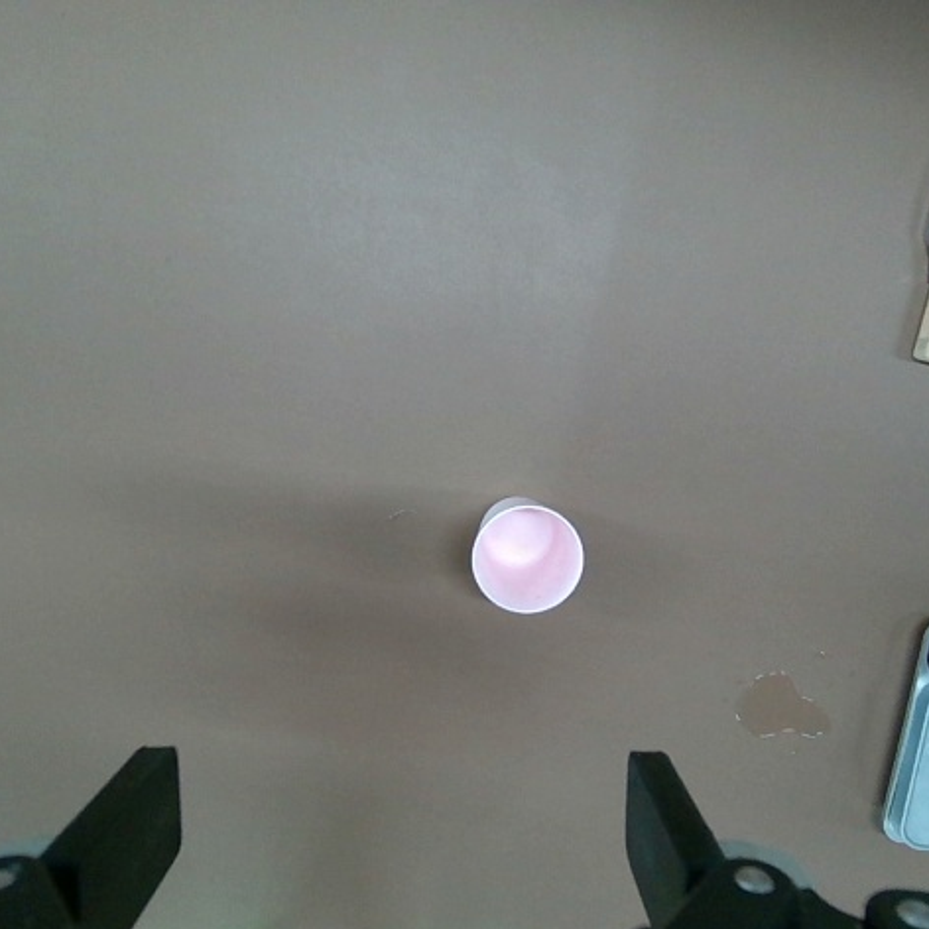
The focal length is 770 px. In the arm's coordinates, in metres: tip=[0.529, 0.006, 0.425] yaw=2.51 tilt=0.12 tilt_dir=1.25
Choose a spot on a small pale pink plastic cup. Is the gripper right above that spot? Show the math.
Small pale pink plastic cup: at (530, 552)
Going straight down, the gripper lands at: (421, 449)
Offset right in the picture: about 0.083 m
Offset up in the picture: about -0.080 m
Picture right, in the arm's axes = (cos(yaw), sin(yaw)) = (cos(2.51), sin(2.51)) = (-0.807, 0.590)
Picture up, in the arm's axes = (-sin(yaw), cos(yaw)) = (-0.590, -0.807)
Move = offset right * picture right + offset up * picture up = 0.083 * (-0.807, 0.590) + (-0.080) * (-0.590, -0.807) = (-0.020, 0.114) m
Target = tip + move = (0.529, 0.006) + (-0.020, 0.114) = (0.509, 0.120) m
Length of the move = sqrt((-0.020)^2 + 0.114^2) = 0.116 m
Lined up (within 0.02 m)? 0.116 >= 0.02, so no
